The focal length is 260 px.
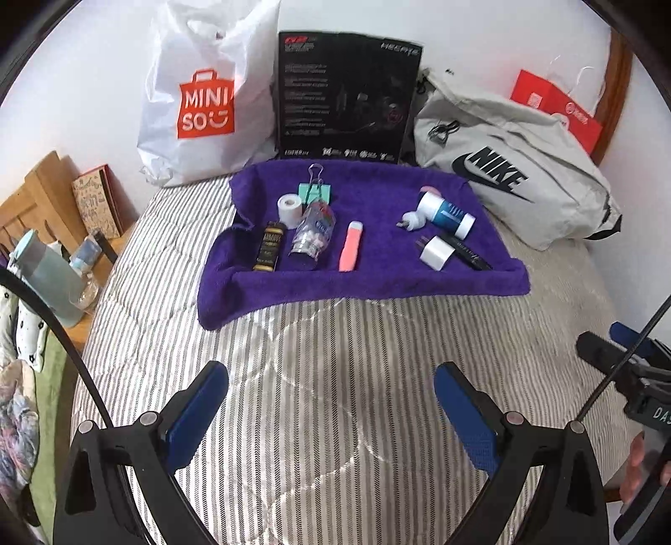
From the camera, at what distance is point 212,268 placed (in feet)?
0.717

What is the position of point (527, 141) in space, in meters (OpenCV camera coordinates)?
(0.307, -0.233, 0.262)

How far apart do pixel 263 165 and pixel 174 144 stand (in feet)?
0.480

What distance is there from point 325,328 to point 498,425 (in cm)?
18.9

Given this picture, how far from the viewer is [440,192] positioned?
359 millimetres

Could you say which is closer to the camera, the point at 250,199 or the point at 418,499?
the point at 418,499

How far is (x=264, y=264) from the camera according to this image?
0.850ft

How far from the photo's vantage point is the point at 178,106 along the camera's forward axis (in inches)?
9.52

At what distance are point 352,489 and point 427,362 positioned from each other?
13.4 cm

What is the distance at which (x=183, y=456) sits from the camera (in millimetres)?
62

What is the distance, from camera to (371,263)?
0.917 feet

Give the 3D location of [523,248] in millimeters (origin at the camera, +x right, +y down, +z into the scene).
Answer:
(313, -69, 331)

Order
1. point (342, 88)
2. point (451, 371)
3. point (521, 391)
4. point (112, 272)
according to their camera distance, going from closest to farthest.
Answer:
1. point (451, 371)
2. point (521, 391)
3. point (112, 272)
4. point (342, 88)

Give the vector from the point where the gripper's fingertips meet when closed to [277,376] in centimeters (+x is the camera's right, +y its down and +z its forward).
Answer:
(-4.7, 4.0, 8.2)

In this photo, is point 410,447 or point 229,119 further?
point 229,119

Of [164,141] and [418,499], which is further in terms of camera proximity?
[164,141]

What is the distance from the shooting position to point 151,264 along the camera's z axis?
0.272 m

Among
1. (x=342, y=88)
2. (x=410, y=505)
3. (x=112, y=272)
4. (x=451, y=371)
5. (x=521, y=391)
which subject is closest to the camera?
(x=451, y=371)

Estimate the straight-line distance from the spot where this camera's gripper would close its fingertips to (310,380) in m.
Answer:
0.094

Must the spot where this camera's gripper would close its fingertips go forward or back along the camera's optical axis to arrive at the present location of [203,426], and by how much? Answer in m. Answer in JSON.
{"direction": "back", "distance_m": 0.051}

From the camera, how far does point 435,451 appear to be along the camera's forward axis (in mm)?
177

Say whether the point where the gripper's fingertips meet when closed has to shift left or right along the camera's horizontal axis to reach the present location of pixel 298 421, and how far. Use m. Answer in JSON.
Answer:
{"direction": "left", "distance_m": 0.027}

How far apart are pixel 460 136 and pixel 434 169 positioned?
8.1cm

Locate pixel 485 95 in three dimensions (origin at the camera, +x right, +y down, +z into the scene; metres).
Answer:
(0.232, -0.294, 0.250)

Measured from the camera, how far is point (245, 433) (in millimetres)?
181

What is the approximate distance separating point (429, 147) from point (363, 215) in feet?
0.648

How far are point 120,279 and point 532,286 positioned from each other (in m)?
0.567
